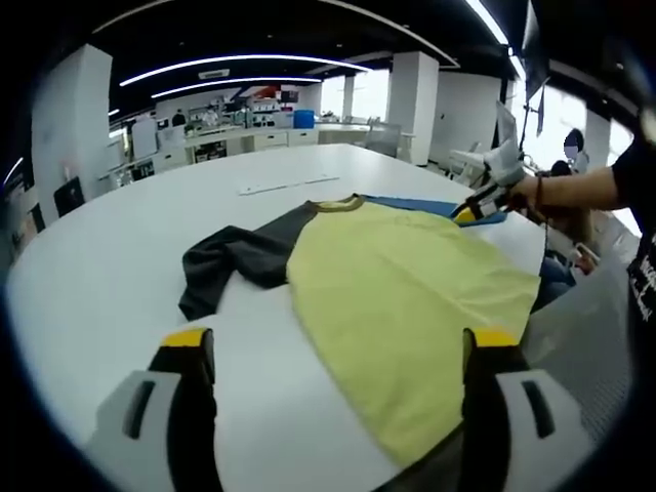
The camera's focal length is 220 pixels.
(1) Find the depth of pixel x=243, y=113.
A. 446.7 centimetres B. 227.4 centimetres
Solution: A. 446.7 centimetres
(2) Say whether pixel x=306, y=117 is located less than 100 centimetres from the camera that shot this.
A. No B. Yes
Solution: A. No
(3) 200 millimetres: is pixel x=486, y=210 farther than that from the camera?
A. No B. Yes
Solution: B. Yes
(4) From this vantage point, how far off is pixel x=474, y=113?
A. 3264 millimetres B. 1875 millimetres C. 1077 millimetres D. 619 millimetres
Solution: A. 3264 millimetres
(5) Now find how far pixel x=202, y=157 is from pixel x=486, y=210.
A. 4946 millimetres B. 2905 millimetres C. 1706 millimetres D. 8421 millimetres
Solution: A. 4946 millimetres
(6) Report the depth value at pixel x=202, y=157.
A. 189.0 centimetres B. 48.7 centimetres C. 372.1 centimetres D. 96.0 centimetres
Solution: C. 372.1 centimetres
